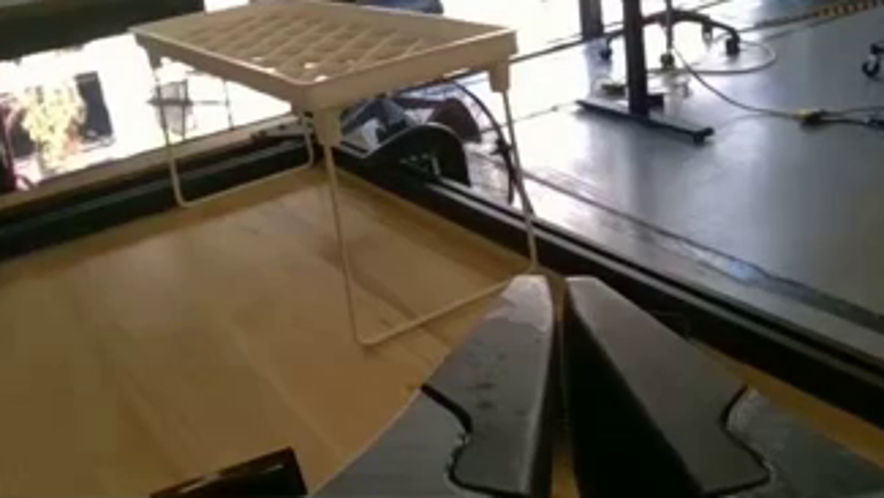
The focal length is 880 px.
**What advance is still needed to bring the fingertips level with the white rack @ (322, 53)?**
About 43 cm.

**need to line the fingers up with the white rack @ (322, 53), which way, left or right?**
Left.

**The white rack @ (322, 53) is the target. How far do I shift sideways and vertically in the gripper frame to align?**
11 cm left, 7 cm down.

